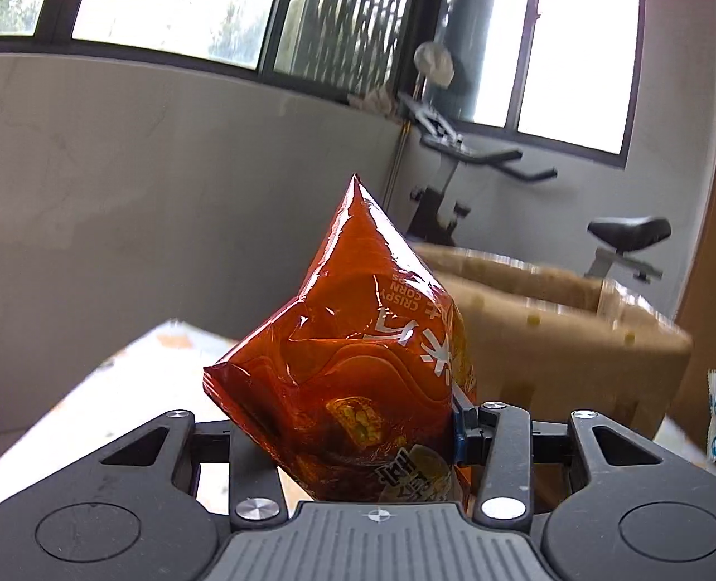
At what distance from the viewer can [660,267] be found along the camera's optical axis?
1.05 m

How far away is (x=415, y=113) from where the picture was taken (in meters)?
1.19

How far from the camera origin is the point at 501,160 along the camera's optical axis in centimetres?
92.2

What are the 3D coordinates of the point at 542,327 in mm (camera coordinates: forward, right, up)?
(265, 125, -26)

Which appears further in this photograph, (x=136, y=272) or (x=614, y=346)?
(x=136, y=272)

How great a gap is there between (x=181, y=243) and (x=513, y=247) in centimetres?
108.3

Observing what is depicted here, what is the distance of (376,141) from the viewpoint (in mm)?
1547

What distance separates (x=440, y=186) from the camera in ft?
4.17

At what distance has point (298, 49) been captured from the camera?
139.1 cm

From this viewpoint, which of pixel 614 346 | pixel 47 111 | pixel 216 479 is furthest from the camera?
pixel 47 111

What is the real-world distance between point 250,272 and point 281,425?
50.14 inches

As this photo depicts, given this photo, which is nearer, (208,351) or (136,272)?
(208,351)

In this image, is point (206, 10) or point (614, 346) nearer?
point (614, 346)

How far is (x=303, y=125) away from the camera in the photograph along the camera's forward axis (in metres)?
1.29

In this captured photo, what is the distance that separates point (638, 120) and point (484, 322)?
4.167 ft

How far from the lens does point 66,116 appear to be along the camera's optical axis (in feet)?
2.47

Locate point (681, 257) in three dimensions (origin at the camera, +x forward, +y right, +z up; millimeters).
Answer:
(996, 981, 99)

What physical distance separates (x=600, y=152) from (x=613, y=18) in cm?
57.7

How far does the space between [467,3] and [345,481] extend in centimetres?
207.6

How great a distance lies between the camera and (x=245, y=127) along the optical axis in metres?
1.13

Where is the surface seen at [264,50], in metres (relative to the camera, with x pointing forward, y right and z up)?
(1.225, -0.329, 0.803)

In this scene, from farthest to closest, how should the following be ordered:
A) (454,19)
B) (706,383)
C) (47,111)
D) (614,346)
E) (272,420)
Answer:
(454,19), (47,111), (706,383), (614,346), (272,420)

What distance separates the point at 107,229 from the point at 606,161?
4.963 feet
